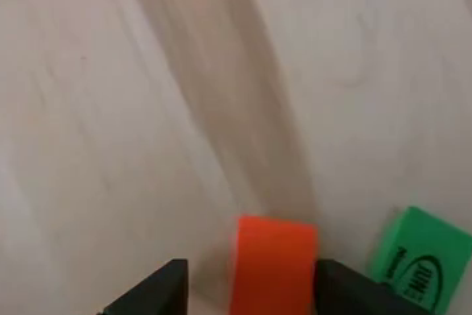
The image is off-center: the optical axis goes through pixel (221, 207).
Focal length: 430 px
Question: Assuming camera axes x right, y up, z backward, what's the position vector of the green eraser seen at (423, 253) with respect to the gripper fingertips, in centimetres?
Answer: (4.0, 0.7, 0.4)

